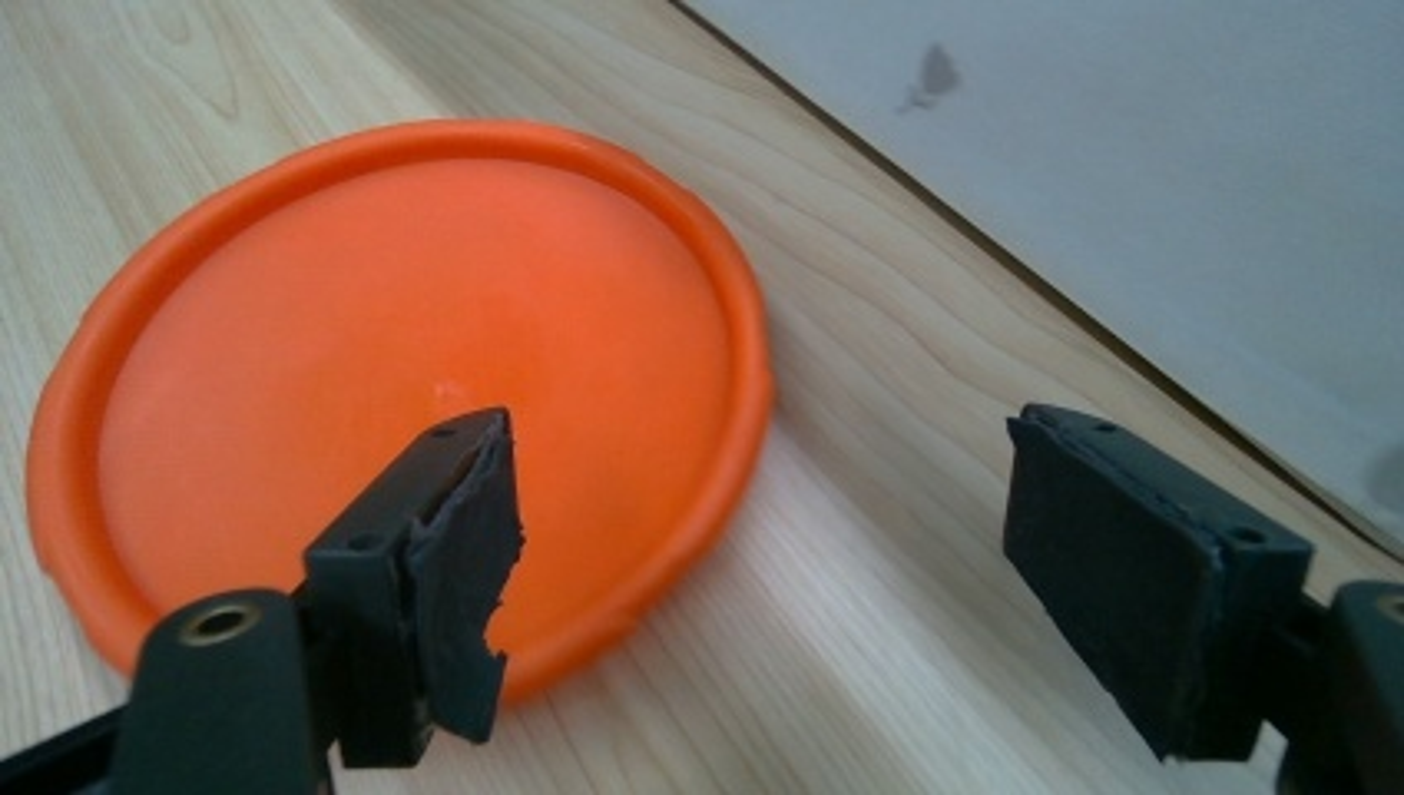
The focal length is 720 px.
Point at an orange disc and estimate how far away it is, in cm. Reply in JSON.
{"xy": [451, 269], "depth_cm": 18.5}
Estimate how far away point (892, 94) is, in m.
0.188
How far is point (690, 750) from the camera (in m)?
0.135
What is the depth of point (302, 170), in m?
0.191
